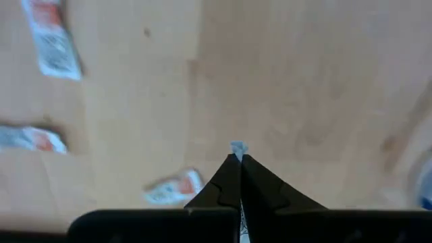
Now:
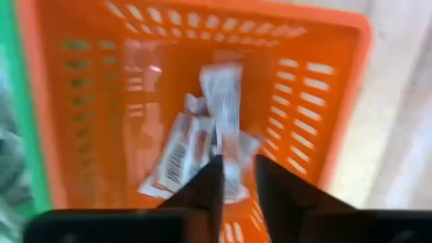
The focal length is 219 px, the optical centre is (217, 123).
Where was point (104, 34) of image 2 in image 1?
out of view
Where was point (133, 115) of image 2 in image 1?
out of view
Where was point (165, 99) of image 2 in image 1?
out of view
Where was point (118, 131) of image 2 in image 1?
out of view
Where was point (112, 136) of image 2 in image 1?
out of view
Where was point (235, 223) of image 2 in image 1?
out of view
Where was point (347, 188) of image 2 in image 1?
out of view
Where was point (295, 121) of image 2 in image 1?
out of view
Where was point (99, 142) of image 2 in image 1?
out of view
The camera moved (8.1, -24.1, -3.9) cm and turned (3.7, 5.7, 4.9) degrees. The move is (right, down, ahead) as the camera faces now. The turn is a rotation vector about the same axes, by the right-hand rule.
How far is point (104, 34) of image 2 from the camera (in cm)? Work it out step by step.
In image 1: out of view, so can't triangulate
Depth ≈ 9.6 cm
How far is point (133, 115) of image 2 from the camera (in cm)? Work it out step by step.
In image 1: out of view, so can't triangulate
Depth ≈ 12.7 cm
